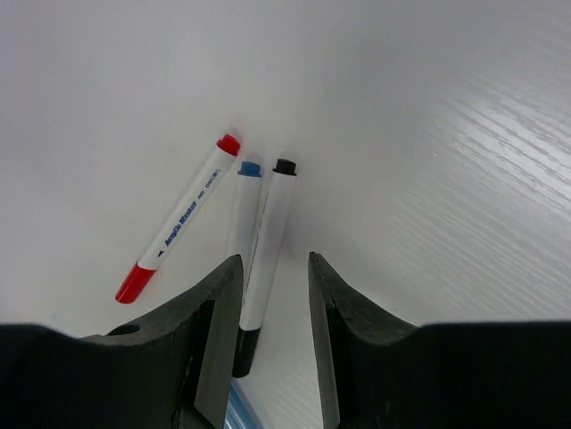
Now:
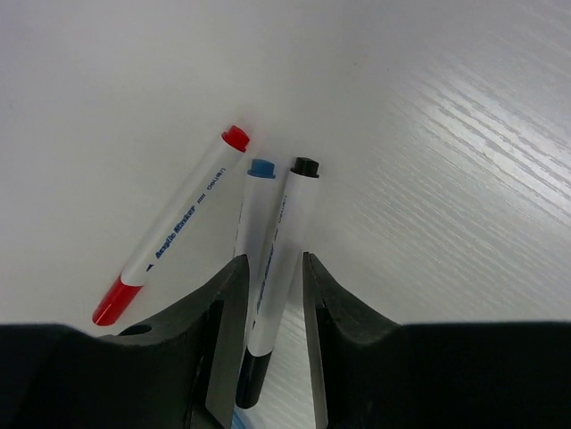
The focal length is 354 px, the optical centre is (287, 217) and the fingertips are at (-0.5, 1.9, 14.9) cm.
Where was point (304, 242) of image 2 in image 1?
[286, 230]
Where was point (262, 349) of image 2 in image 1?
[252, 323]
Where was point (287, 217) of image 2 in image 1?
[269, 209]
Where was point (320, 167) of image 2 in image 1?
[297, 167]
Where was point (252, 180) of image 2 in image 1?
[242, 179]
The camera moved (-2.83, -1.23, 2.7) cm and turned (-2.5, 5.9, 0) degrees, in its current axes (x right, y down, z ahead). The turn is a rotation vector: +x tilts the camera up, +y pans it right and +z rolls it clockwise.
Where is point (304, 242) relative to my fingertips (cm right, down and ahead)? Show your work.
In image 1: (286, 230)
Lens distortion: small
With the camera's turn undone = (286, 230) rotated by (2.5, -5.9, 0) degrees = (249, 215)
Parallax in x = 249 - 304 = -55 px
Pixels from centre = 249 - 287 = -38 px
Depth = (focal length * move right - pixels from centre * move ahead) / parallax = (354 * (-2.83) - (-38) * 2.7) / (-55) = (-1001.82 - (-102.6)) / (-55) = -899.22 / (-55) = 16.3 cm
Right of the camera = (x - centre x) * depth / focal length = (304 - 287) * 16.3 / 354 = 0.8 cm
Down from the camera = (y - centre y) * depth / focal length = (242 - 217) * 16.3 / 354 = 1.2 cm
Offset = (right, down, depth) - fingertips = (0.8, 1.2, 16.3) - (-0.5, 1.9, 14.9) = (1.3, -0.7, 1.4) cm
Between the fingers? maybe
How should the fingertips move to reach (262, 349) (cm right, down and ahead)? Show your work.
In image 1: (252, 323)
Lens distortion: small
With the camera's turn undone = (252, 323) rotated by (2.5, -5.9, 0) degrees = (215, 308)
Parallax in x = 215 - 262 = -47 px
Pixels from centre = 215 - 287 = -72 px
Depth = (focal length * move right - pixels from centre * move ahead) / parallax = (354 * (-2.83) - (-72) * 2.7) / (-47) = (-1001.82 - (-194.4)) / (-47) = -807.42 / (-47) = 17.2 cm
Right of the camera = (x - centre x) * depth / focal length = (262 - 287) * 17.2 / 354 = -1.2 cm
Down from the camera = (y - centre y) * depth / focal length = (349 - 217) * 17.2 / 354 = 6.4 cm
Offset = (right, down, depth) - fingertips = (-1.2, 6.4, 17.2) - (-0.5, 1.9, 14.9) = (-0.7, 4.5, 2.3) cm
Between the fingers? no
